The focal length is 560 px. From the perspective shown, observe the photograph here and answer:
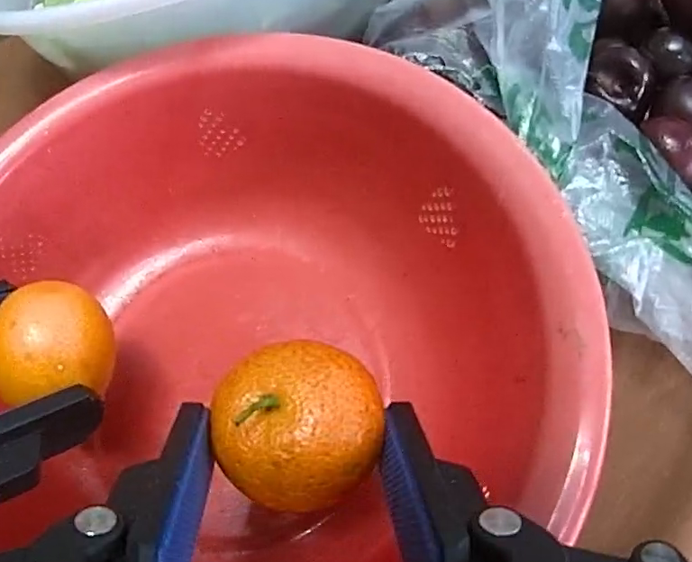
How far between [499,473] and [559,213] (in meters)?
0.060

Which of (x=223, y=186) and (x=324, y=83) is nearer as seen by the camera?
(x=324, y=83)

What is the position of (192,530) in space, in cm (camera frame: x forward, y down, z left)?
(8.6, 4.3, 2.6)

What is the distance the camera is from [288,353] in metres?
0.118

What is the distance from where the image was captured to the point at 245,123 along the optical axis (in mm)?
171

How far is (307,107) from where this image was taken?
162 millimetres

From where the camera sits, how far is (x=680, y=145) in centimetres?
14.6

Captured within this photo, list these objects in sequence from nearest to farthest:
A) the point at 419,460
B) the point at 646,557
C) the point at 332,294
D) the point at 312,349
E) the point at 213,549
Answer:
the point at 646,557, the point at 419,460, the point at 312,349, the point at 213,549, the point at 332,294

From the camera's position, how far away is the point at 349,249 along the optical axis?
18.0 centimetres

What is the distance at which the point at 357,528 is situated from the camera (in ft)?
0.461

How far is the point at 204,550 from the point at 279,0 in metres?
0.174

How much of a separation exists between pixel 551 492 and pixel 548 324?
3.6 cm

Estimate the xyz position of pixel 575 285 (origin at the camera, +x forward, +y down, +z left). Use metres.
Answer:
(0.114, 0.001, -0.050)

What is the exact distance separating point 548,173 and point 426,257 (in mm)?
47

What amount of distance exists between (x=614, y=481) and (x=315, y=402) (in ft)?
0.334

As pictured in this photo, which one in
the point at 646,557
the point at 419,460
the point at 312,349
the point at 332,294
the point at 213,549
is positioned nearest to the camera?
the point at 646,557

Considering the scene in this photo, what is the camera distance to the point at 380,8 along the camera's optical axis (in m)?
0.189

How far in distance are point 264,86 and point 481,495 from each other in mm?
132

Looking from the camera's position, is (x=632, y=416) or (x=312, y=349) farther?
(x=632, y=416)

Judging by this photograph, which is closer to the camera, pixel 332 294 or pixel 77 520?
pixel 77 520

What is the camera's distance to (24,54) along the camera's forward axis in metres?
0.271

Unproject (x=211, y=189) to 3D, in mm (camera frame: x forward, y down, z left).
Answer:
(185, -32, 46)

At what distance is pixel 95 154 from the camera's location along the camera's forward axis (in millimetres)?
167
